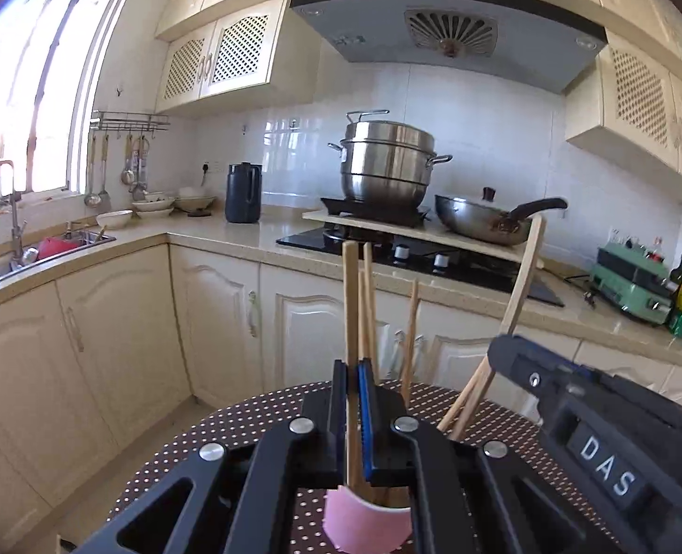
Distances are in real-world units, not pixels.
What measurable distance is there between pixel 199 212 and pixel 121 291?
1.964 feet

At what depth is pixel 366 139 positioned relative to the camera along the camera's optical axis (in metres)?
0.74

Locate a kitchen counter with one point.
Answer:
(234, 235)

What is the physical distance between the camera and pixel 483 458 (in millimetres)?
59

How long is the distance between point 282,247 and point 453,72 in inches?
38.16

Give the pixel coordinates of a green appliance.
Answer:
[632, 282]

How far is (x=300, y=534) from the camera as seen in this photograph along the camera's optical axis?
0.18 meters

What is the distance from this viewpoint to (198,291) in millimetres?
867

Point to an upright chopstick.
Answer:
(351,301)

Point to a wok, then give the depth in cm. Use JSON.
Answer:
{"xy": [482, 221], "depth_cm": 65.4}

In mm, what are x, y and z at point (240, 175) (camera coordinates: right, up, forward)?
(-376, 383, 988)

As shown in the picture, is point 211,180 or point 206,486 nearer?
point 206,486

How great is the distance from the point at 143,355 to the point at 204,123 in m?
1.27

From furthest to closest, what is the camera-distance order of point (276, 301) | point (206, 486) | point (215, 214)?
point (215, 214) > point (276, 301) > point (206, 486)

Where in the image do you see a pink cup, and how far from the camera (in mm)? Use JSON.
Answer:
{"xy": [370, 526], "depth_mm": 135}

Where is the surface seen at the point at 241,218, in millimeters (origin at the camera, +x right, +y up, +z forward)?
(-379, 225, 1038)

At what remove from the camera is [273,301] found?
2.468 ft

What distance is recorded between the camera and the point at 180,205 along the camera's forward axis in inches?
49.09

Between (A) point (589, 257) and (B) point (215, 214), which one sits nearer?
(A) point (589, 257)

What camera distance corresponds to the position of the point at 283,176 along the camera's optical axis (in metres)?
1.30

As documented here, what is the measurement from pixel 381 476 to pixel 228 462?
0.138 ft

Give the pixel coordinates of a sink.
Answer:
(56, 249)

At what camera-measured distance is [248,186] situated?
1007mm
